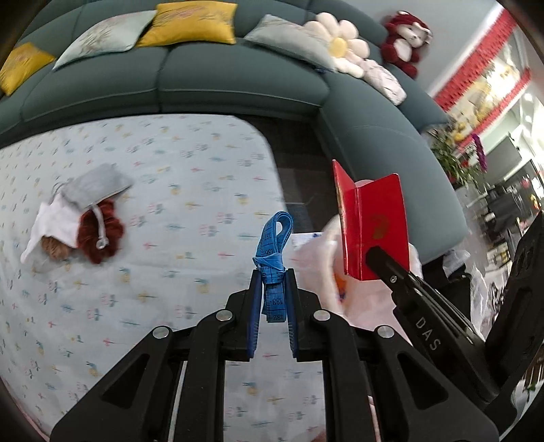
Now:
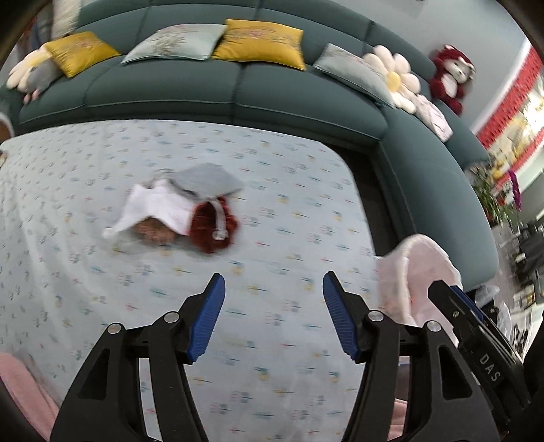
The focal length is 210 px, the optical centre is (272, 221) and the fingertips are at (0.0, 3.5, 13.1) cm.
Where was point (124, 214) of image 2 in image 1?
[31, 236]
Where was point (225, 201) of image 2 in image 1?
[113, 204]
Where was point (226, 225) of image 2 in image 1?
[107, 232]
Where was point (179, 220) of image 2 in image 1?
[70, 234]
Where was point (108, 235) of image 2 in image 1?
[23, 259]
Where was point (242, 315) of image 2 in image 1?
[134, 325]
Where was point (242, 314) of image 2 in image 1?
[134, 324]
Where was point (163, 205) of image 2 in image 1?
[56, 221]
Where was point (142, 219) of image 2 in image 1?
[40, 239]
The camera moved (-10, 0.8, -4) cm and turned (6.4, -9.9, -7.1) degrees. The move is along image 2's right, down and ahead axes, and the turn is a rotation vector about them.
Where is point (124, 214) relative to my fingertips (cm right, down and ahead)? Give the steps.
In image 1: (31, 236)
Lens distortion: too large to triangulate
Estimated depth: about 21.7 cm
Right of the camera: about -18.8 cm
Down from the camera: about -0.8 cm
Offset = (right, down, depth) - fingertips = (-18.8, -0.8, 21.7) - (0.0, 3.5, 13.1) = (-18.8, -4.3, 8.6) cm
Would closing now pinch that exact spot? no
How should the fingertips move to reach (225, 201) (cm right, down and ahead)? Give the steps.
In image 1: (113, 204)
Lens distortion: too large to triangulate
Estimated depth: about 28.4 cm
Right of the camera = (x - centre x) * depth / focal length = (225 - 272) * 28.4 / 210 = -6.4 cm
Down from the camera = (y - centre y) * depth / focal length = (201 - 221) * 28.4 / 210 = -2.7 cm
Offset = (right, down, depth) - fingertips = (-6.4, -2.7, 28.4) - (0.0, 3.5, 13.1) = (-6.4, -6.2, 15.3) cm
Would closing now pinch that exact spot? no
